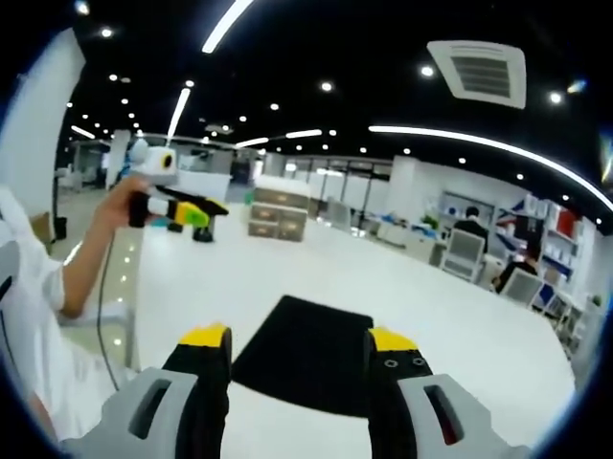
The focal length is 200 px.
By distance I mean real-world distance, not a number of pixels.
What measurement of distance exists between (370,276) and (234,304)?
1.505 ft

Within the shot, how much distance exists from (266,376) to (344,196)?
608.3cm

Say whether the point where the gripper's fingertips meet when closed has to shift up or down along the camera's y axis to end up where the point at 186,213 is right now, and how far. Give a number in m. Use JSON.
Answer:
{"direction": "up", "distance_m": 0.087}

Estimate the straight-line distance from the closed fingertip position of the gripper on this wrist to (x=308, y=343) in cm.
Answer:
21.2

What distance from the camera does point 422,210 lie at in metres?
4.658

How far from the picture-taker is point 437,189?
14.339 feet

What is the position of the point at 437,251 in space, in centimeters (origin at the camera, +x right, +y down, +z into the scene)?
(191.4, 21.2, 241.1)

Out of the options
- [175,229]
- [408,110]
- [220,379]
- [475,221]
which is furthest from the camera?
[408,110]

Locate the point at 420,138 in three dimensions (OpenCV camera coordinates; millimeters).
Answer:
(2845, -2386, 3867)

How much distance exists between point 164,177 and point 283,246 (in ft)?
1.813

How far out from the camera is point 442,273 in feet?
2.721

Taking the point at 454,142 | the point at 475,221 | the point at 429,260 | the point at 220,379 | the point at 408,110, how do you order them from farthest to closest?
1. the point at 454,142
2. the point at 408,110
3. the point at 429,260
4. the point at 475,221
5. the point at 220,379

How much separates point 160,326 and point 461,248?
101.17 inches

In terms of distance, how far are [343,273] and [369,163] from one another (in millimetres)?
5774

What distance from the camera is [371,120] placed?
12.158 ft

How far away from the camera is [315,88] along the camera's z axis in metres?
2.889

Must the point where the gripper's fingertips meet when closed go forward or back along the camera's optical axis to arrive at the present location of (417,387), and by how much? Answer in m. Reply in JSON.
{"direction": "back", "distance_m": 0.079}

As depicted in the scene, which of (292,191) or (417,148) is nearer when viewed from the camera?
(292,191)

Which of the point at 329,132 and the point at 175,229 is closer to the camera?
the point at 175,229

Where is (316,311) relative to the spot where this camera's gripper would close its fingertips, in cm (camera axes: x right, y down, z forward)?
(1.9, 10.0, 27.6)

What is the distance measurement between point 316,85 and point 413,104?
1.693m

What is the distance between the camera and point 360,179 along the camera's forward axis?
577.5cm

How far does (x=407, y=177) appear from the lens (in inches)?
189.52

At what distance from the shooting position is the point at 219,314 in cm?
32.7

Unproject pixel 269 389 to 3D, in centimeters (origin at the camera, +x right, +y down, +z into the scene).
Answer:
(-4.0, 19.2, 20.0)

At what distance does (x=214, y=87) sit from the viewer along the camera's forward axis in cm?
296.6

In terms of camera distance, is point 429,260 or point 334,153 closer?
point 429,260
